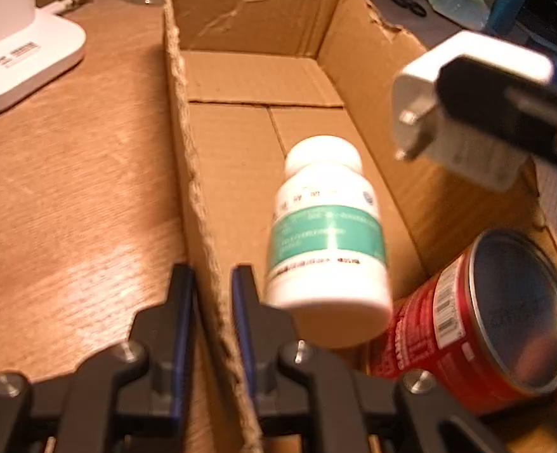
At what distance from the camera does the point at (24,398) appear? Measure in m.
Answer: Approx. 0.058 metres.
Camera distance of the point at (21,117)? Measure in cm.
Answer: Approx. 15.9 centimetres.
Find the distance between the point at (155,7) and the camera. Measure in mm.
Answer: Approx. 263 millimetres.
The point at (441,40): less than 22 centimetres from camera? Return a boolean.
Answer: False
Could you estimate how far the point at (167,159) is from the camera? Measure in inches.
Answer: Approx. 7.0 inches.
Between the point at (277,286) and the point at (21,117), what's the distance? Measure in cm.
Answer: Approx. 15.2 centimetres.
